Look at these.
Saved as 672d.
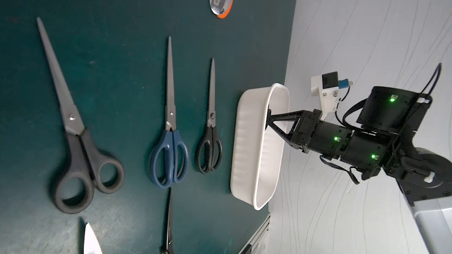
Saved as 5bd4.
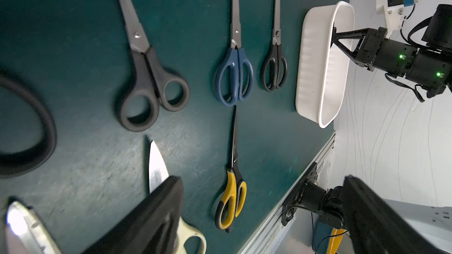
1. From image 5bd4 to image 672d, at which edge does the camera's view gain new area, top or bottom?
top
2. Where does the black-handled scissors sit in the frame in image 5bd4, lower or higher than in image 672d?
higher
